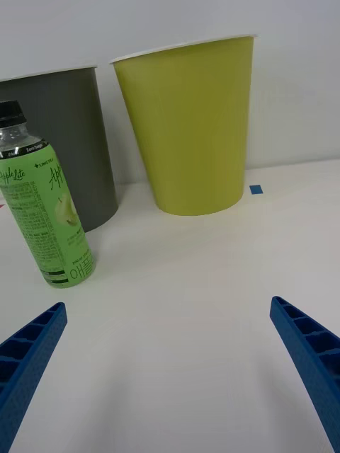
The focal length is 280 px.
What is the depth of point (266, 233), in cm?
36.8
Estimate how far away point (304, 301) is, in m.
0.263
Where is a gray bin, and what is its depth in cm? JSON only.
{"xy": [81, 141], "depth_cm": 39.3}
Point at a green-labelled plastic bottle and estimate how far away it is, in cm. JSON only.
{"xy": [47, 212], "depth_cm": 28.4}
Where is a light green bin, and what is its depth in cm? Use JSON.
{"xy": [190, 124], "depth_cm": 36.4}
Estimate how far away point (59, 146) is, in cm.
37.5
